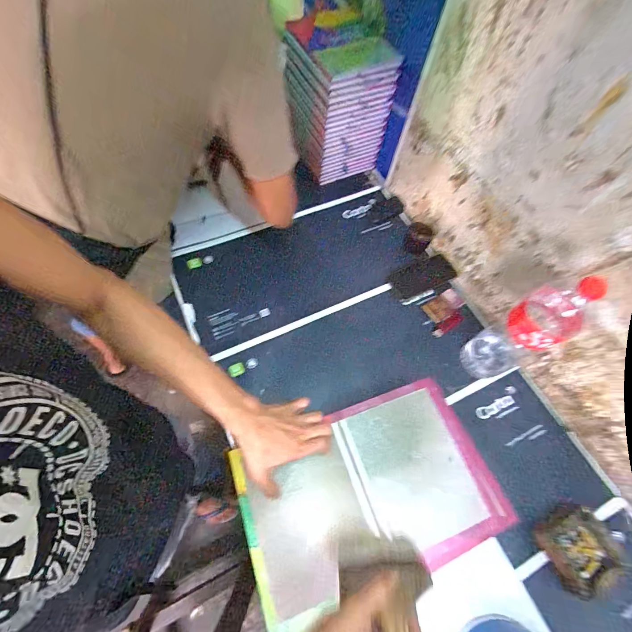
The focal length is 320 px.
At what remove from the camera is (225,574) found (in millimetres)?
1112

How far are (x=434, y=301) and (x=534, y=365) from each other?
0.257 meters

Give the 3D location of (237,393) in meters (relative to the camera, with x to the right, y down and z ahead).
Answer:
(-0.104, 0.103, 0.428)

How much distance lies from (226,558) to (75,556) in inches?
43.16

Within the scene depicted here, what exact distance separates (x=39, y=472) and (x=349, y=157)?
0.963 m

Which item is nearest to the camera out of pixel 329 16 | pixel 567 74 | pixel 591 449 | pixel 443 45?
pixel 567 74

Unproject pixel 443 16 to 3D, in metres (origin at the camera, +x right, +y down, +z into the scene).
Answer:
(0.280, -0.656, 0.709)

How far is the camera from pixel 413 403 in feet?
1.859

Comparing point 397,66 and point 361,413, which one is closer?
point 361,413

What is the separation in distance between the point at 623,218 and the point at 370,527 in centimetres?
59.8

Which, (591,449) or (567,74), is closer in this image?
(567,74)

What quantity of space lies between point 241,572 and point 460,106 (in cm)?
151.7

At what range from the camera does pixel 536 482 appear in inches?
24.95

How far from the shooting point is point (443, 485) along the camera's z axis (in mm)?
517

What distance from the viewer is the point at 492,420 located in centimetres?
67.7

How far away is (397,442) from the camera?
54.9 cm

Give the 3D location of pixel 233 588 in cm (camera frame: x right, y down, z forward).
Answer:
(-27.9, 91.7, 108.8)

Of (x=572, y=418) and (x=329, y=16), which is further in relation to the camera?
(x=329, y=16)

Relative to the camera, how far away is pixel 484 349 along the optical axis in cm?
72.3

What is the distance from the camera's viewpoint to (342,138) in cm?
88.1

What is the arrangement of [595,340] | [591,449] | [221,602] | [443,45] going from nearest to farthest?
1. [595,340]
2. [591,449]
3. [443,45]
4. [221,602]

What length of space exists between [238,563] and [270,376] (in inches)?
35.18

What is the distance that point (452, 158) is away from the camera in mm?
745
